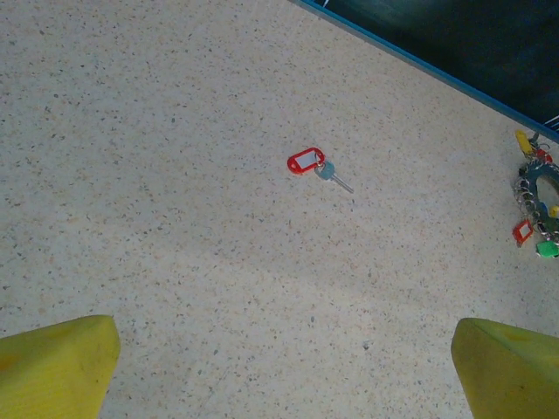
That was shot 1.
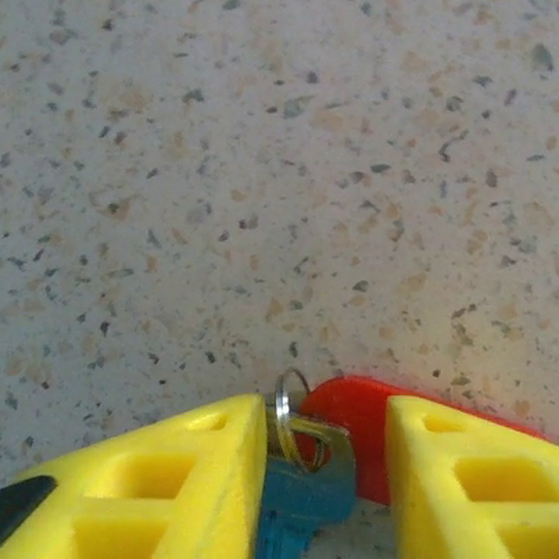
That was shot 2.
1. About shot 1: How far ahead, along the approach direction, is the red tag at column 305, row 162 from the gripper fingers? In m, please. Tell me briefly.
The red tag at column 305, row 162 is 0.292 m ahead.
